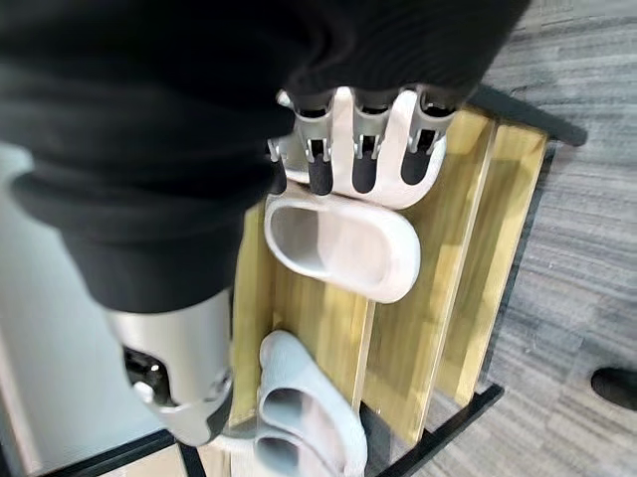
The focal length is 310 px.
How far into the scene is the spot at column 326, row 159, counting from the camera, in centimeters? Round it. 17
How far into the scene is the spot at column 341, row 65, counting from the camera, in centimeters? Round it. 6
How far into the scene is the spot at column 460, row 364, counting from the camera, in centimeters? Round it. 61
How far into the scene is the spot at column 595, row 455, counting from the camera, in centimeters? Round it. 52
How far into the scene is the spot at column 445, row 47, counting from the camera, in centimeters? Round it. 6
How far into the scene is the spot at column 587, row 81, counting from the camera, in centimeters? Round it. 48
